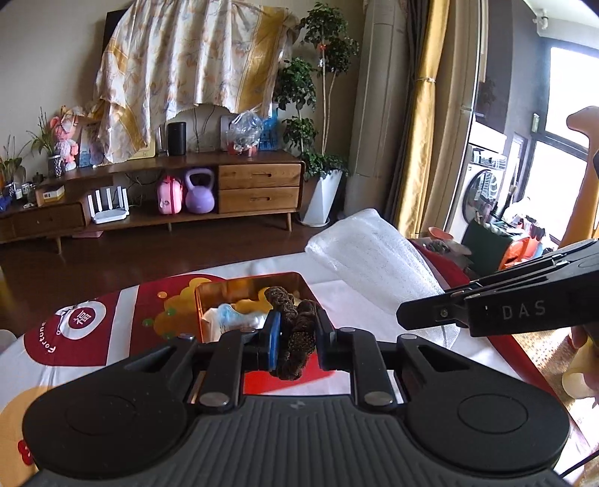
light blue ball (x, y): not found
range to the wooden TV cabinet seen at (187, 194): 153 cm
